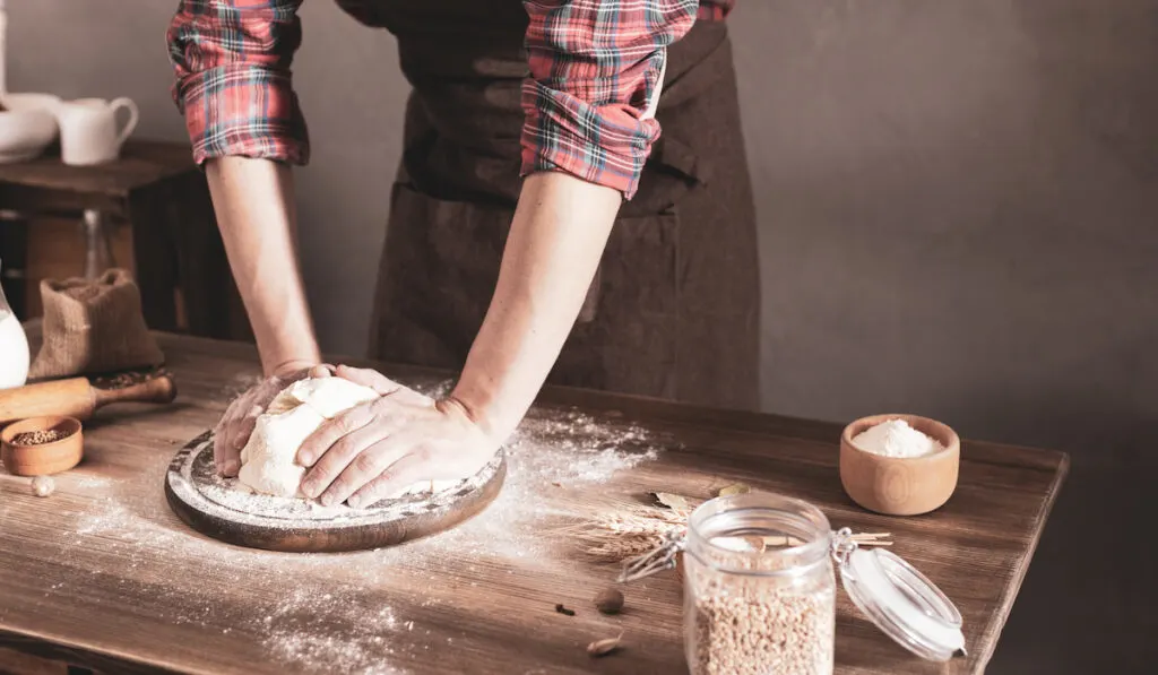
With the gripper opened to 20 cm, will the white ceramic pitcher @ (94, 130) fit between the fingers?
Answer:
Yep.
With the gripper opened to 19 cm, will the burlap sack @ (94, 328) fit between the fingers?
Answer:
Yep.
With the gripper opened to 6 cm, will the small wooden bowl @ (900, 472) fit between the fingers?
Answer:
Nope.
